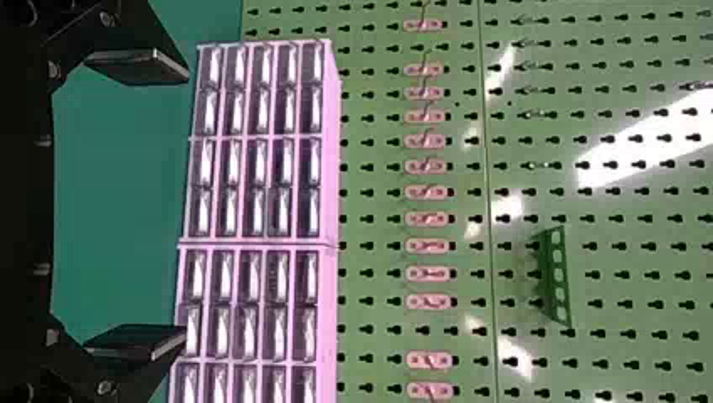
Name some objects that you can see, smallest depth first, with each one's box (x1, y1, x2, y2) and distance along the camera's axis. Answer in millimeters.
1. pink drawer organizer: [168, 40, 341, 403]; 531 mm
2. green metal pegboard: [244, 0, 713, 403]; 648 mm

